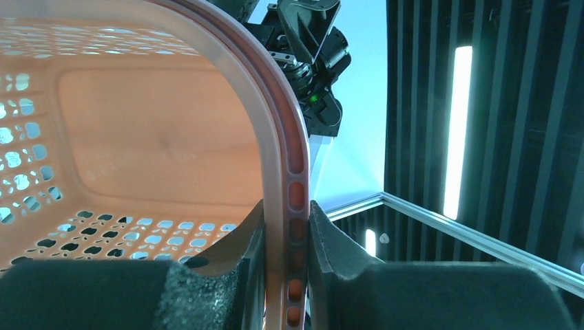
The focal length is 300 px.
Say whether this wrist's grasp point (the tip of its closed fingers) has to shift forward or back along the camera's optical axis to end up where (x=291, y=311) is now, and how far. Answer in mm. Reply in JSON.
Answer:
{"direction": "back", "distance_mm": 33}

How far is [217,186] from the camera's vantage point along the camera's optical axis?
0.25 metres

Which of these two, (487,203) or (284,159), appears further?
(487,203)

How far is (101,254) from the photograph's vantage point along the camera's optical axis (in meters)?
0.21

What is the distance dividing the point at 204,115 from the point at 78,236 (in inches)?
5.48

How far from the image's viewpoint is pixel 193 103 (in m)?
0.23

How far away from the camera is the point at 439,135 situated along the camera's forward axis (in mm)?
2312

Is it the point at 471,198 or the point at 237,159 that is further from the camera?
the point at 471,198

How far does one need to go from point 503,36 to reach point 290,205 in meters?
2.08

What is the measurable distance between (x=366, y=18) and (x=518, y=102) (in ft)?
4.66

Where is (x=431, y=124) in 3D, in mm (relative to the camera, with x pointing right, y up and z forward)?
(1096, 352, 2341)

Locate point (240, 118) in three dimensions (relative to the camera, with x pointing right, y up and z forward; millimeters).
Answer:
(-40, 38, 224)

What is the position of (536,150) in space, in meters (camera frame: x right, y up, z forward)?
(1.427, 0.107, 1.720)

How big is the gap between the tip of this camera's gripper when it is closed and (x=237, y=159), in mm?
100

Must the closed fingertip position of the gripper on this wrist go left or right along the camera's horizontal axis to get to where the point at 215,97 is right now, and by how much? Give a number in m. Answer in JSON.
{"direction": "left", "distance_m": 0.056}

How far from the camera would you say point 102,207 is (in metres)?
0.26

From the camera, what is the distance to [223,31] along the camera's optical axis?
0.339 ft

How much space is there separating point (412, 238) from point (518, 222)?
49.57 inches

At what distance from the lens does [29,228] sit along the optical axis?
22.8cm

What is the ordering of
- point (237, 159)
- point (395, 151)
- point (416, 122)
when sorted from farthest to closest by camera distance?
point (395, 151)
point (416, 122)
point (237, 159)

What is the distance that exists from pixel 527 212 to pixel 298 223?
2.33 metres

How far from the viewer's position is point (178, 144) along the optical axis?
0.782ft

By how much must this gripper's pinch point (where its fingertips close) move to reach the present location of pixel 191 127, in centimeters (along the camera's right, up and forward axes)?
(-7.8, 5.1, 8.3)

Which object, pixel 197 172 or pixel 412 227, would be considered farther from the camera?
pixel 412 227

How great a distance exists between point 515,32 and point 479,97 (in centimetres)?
40.7

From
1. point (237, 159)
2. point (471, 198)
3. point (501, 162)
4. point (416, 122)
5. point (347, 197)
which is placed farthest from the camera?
point (416, 122)

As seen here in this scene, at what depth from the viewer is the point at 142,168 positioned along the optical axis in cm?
24.8
